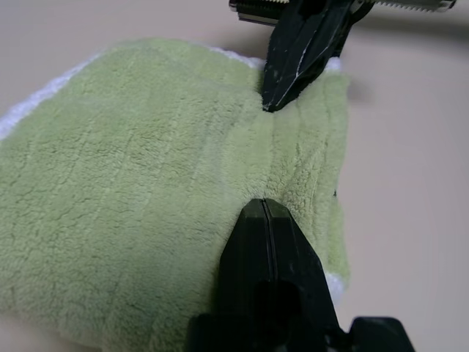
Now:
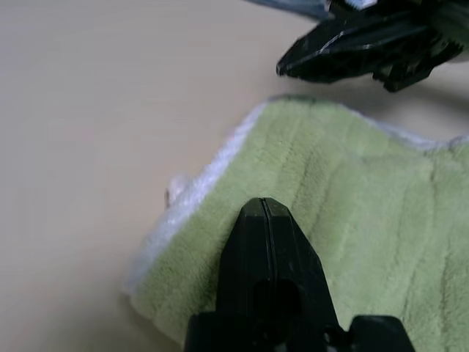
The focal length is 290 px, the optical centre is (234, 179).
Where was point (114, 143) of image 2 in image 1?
out of view
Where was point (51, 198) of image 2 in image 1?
out of view
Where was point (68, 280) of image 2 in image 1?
out of view
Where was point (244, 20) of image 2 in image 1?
out of view
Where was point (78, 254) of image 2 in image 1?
out of view
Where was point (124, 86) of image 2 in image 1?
out of view
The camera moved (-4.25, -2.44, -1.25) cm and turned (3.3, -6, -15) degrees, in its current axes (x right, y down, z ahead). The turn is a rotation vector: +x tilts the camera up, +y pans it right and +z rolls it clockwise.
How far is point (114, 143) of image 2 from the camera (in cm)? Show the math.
Same point in image 1: out of view, so can't triangulate
Depth by eye ≈ 16.6 cm
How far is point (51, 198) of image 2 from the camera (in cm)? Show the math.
Same point in image 1: out of view, so can't triangulate
Depth by eye ≈ 14.2 cm
